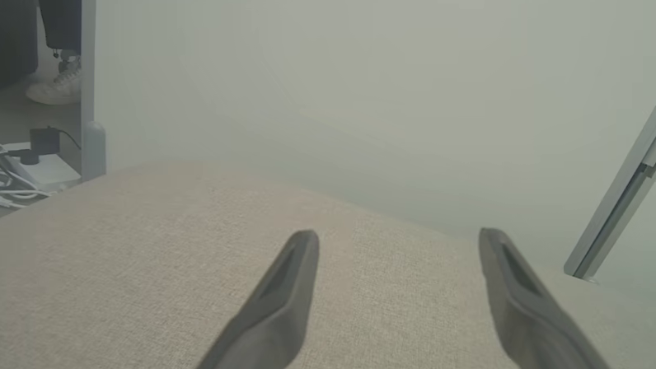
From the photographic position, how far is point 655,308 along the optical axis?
42.0 centimetres

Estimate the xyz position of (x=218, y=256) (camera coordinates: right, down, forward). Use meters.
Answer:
(-0.088, 0.060, 0.354)

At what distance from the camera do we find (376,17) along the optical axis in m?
0.654

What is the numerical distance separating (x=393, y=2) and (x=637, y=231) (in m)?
0.615

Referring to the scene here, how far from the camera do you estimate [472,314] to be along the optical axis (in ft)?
1.090

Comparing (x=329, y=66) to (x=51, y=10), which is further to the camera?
(x=51, y=10)

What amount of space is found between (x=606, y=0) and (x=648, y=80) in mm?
151

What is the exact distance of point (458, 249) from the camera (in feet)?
1.463

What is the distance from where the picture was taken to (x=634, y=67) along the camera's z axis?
1.889 feet

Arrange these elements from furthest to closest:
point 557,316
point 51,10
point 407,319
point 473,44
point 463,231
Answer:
point 51,10 → point 463,231 → point 473,44 → point 407,319 → point 557,316

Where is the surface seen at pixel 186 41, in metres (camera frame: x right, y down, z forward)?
(-0.241, -0.248, 0.753)

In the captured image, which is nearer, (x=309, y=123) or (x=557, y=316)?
(x=557, y=316)

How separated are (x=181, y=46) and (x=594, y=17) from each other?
2.266 ft

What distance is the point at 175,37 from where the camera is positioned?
0.754 m

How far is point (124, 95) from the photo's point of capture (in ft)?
2.715

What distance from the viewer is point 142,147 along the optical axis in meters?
0.865

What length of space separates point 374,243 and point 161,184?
0.749 feet

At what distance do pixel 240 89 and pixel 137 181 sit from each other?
1.161 ft

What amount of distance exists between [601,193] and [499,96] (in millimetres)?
265

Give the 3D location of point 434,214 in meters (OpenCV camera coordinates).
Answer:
(0.204, 0.059, 0.759)

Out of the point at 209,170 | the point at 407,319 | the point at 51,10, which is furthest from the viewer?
the point at 51,10

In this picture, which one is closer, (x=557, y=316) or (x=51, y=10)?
(x=557, y=316)

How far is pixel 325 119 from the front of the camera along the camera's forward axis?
744mm
